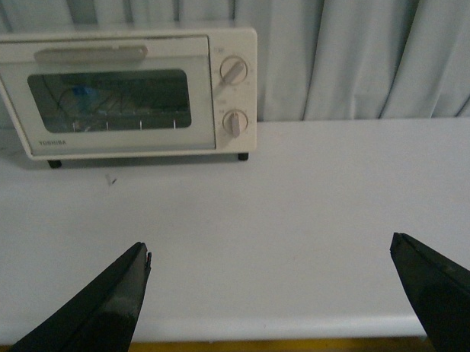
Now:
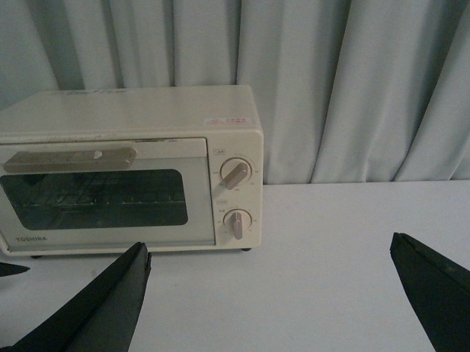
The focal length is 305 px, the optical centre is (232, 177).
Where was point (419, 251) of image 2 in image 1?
on the gripper
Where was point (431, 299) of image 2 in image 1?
on the gripper
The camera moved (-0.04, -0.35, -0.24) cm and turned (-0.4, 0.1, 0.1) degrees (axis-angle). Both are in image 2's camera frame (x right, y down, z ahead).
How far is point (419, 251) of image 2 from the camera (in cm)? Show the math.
In image 1: it moves with the camera, so can't triangulate
Estimated depth ≈ 8.7 cm
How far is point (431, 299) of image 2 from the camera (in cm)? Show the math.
In image 1: it moves with the camera, so can't triangulate
Estimated depth ≈ 8.2 cm
